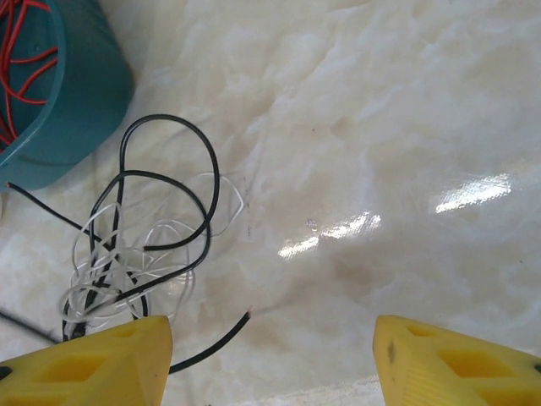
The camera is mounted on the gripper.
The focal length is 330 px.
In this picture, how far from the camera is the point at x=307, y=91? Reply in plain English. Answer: About 0.198 m.
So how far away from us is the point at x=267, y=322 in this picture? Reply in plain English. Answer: Depth: 0.206 m.
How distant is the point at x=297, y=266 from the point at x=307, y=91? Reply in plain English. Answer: approx 0.104 m
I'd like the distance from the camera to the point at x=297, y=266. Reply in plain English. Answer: About 0.200 m.
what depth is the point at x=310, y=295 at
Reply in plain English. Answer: Roughly 0.197 m.
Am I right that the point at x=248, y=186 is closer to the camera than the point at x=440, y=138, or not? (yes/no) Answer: No
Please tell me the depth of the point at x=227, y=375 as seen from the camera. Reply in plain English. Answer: Depth: 0.215 m.
